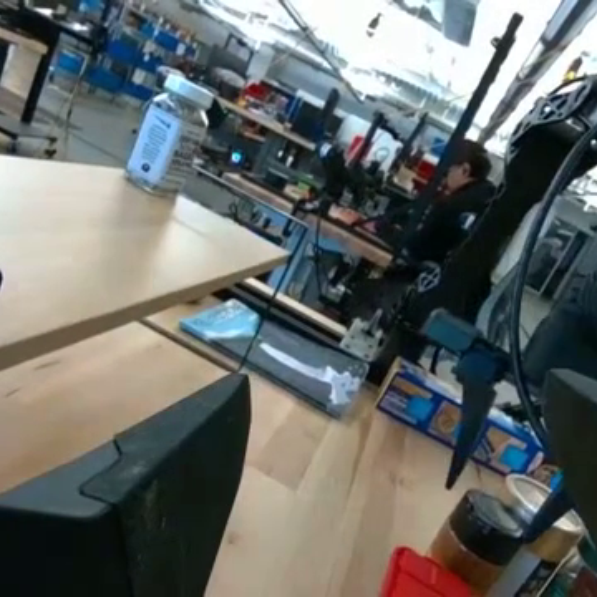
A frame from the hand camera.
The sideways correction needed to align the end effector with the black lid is 7.4cm right.
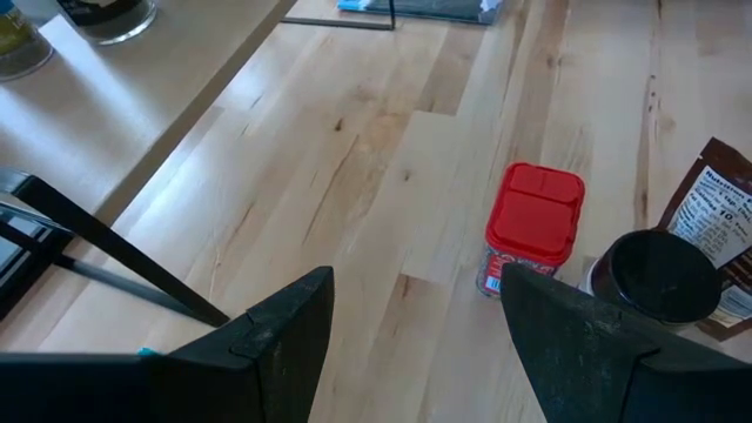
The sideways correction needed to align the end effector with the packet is 17.1cm right.
